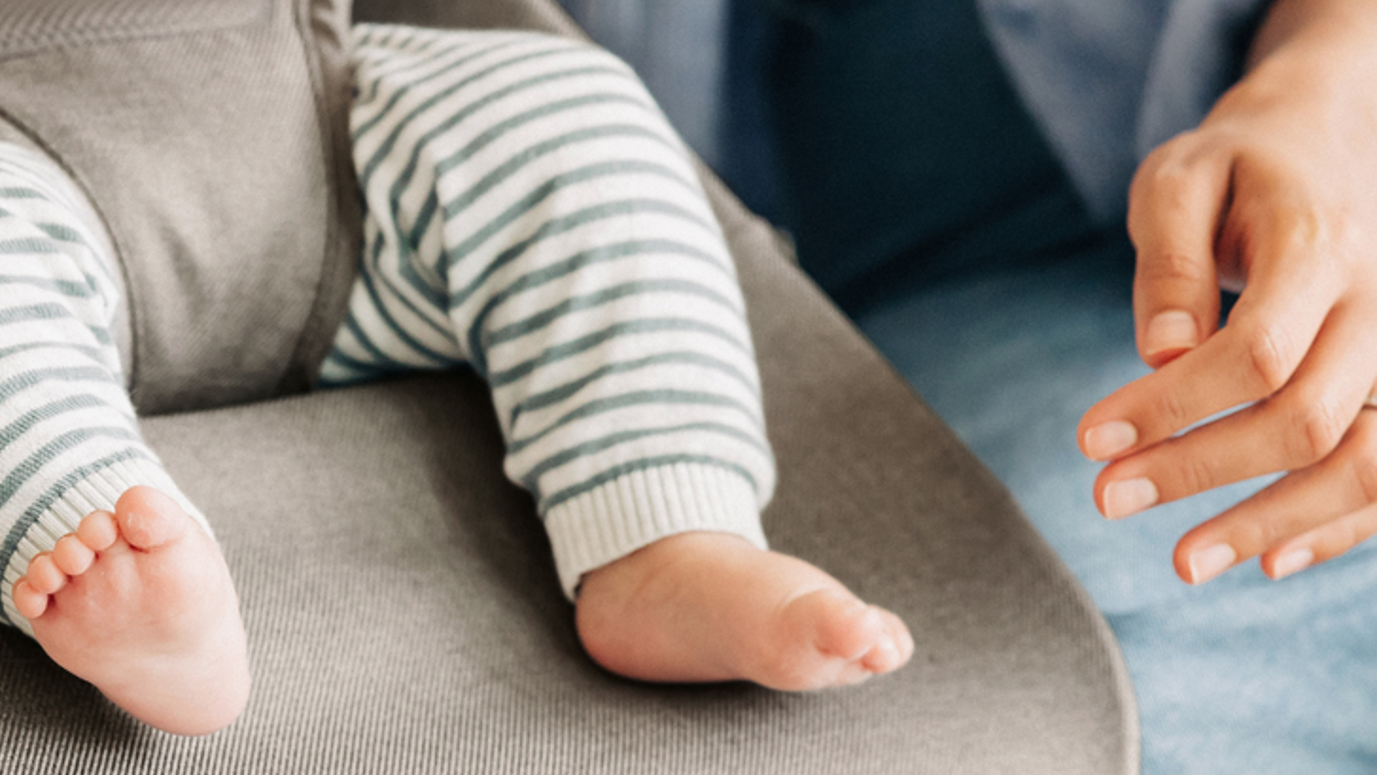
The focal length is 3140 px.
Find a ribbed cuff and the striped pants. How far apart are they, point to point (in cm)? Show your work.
Ribbed cuff: at (651, 515), depth ≈ 87.7 cm
Striped pants: at (456, 273), depth ≈ 91.8 cm
Difference across the image ≈ 9.2 cm
Depth difference = 91.8 - 87.7 = 4.1 cm
Total distance = √(difference across the image² + depth difference²) = √(9.2² + 4.1²) = 10.1 cm
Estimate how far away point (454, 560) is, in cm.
91.6
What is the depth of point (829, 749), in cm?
87.5
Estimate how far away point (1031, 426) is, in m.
1.012
